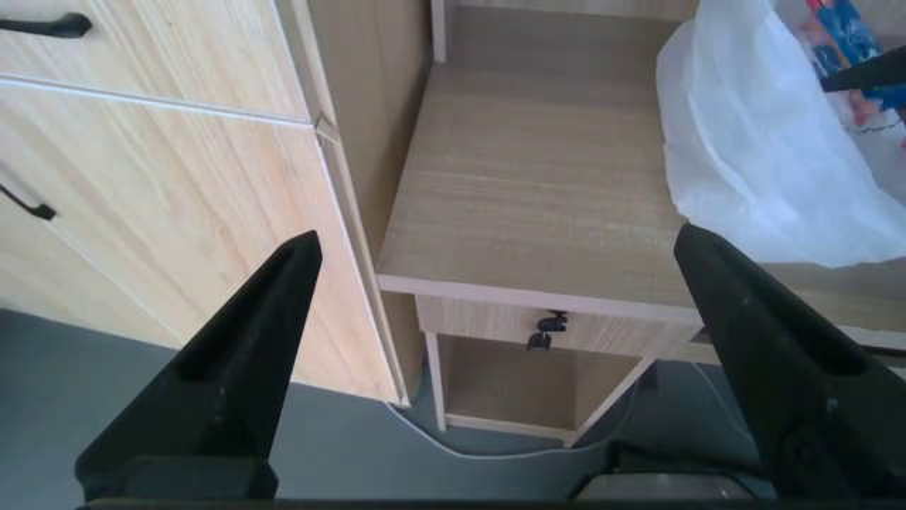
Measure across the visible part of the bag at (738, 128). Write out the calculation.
Actual size ≈ 27.8 cm
Endpoints: (676, 31), (829, 267)
Size in the image = √((829 − 676)² + (267 − 31)²) = 281 px
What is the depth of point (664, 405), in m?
1.029
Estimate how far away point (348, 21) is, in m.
0.363
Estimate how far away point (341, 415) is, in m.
1.029
